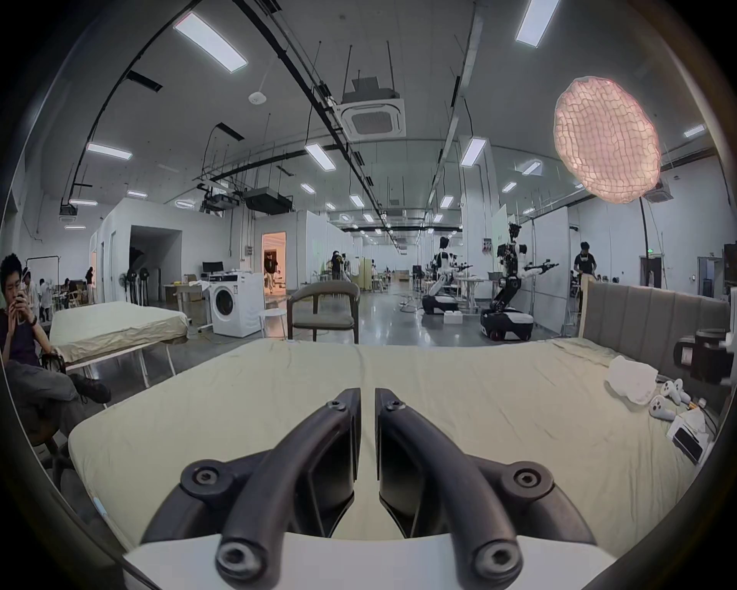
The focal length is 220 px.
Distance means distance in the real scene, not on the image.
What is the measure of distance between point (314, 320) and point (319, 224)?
6637 mm

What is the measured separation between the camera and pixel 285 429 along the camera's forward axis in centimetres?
43.9

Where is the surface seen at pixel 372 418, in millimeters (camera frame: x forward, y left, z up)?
(502, -11, -315)

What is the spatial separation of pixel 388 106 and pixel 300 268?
5874 mm

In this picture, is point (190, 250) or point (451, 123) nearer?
point (451, 123)

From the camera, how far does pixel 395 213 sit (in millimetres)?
8095

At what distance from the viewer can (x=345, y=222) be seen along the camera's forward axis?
830.0cm

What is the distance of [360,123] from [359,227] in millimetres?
5327

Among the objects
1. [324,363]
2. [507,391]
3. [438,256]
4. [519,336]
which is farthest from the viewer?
[438,256]

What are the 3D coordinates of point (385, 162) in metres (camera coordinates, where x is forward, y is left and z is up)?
(6.717, -0.575, 4.651)

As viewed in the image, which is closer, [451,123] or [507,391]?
[507,391]

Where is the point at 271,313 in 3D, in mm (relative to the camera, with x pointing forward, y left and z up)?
(2044, 980, -179)

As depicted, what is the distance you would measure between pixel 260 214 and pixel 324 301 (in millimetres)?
4680

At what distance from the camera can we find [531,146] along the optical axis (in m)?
4.43

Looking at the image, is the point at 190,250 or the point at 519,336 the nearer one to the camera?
the point at 519,336

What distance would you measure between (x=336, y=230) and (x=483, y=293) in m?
5.55

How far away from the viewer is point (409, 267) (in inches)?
309.89

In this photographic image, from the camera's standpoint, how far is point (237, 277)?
2.41m

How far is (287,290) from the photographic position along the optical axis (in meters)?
7.47

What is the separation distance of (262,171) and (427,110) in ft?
18.94

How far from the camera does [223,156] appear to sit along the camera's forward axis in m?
5.47

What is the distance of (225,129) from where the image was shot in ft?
13.63

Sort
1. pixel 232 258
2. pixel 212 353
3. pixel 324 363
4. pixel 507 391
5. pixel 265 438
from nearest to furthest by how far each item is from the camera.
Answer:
pixel 265 438
pixel 507 391
pixel 324 363
pixel 212 353
pixel 232 258
